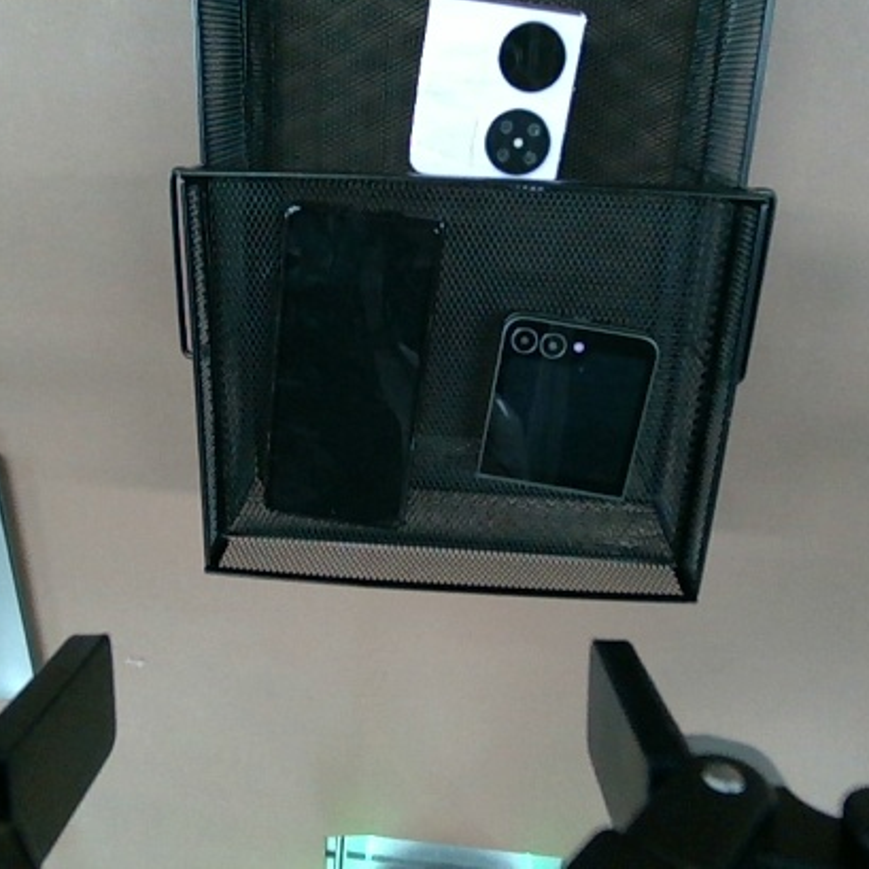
<question>To pass between the long black slab phone at (349, 362) and the dark grey flip phone at (568, 406) without going around either, which side of the long black slab phone at (349, 362) should the fingers skim past, right or left?</question>
<answer>right</answer>
<question>To swap the long black slab phone at (349, 362) and the lavender-white phone at (498, 86), which way should someone at the camera slide the lavender-white phone at (498, 86), left or right?</question>
<answer>left</answer>
<question>To tow the dark grey flip phone at (568, 406) toward the nearer side edge of the picture, do you pull it right?</question>
<answer>yes</answer>
